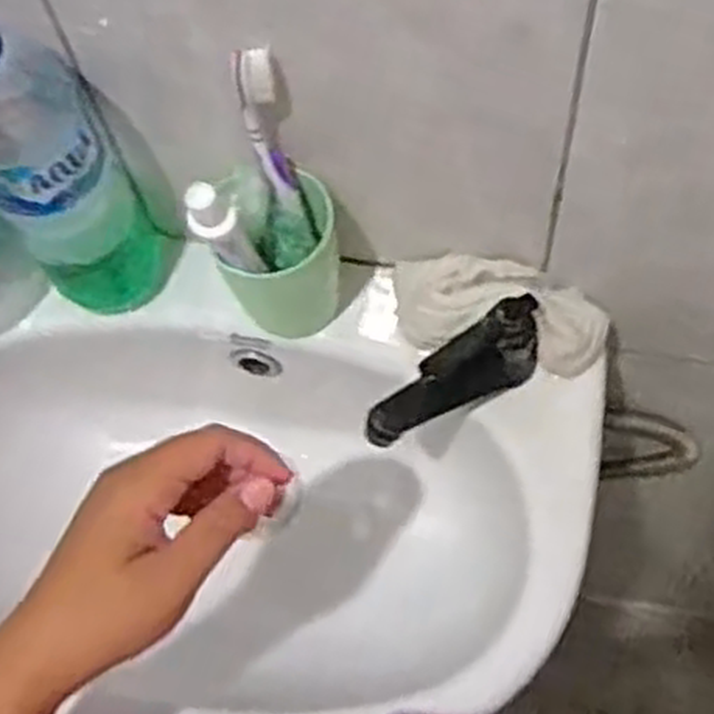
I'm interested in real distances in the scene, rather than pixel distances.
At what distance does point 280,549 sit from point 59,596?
0.30m

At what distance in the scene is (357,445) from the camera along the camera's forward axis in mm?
723

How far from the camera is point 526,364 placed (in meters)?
0.57

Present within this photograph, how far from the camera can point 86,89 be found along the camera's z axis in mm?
529

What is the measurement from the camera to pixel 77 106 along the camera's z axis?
53.5 cm

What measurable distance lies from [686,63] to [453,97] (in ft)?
0.39

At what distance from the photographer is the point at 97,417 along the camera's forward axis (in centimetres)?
65.5

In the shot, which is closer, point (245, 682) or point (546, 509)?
point (546, 509)

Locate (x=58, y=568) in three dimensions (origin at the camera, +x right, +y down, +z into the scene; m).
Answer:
(-0.116, 0.083, 0.407)

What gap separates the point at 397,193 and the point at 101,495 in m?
0.24

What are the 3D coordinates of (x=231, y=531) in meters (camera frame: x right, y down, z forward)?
(-0.050, 0.071, 0.414)

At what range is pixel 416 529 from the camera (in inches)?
25.99

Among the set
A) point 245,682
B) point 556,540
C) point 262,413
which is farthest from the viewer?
point 262,413

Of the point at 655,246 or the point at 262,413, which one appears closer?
the point at 655,246

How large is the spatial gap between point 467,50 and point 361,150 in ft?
0.35

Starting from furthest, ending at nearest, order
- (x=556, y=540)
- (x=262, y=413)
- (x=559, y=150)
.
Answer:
1. (x=262, y=413)
2. (x=556, y=540)
3. (x=559, y=150)

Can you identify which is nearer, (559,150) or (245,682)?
(559,150)

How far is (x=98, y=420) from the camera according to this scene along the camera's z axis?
0.66 meters

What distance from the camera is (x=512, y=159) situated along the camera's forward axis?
51.0 centimetres

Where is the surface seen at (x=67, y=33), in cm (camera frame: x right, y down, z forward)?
(-13.8, -15.6, 49.5)

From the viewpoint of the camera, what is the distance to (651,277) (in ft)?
1.92

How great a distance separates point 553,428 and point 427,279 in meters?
0.12

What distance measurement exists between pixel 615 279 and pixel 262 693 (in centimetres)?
33.2
